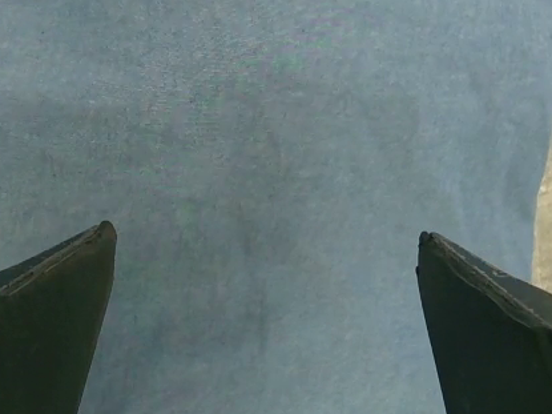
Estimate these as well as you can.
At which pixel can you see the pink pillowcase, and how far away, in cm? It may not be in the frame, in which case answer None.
None
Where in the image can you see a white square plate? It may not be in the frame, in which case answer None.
None
